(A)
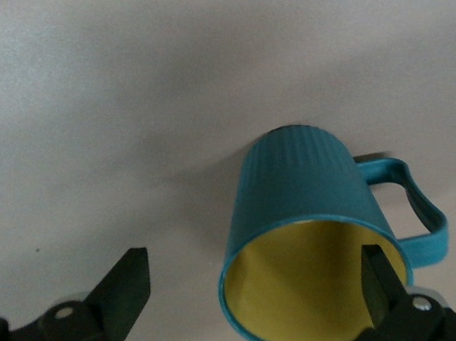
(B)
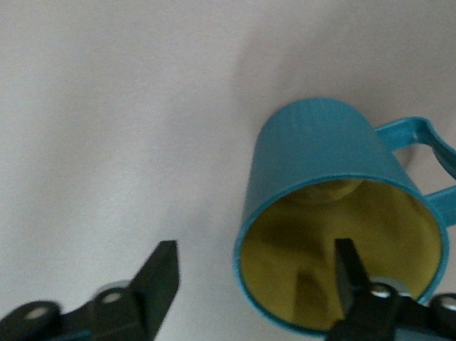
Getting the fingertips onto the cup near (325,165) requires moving 3 cm right, 5 cm up and 4 cm back.
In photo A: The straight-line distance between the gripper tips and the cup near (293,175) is 4 cm.
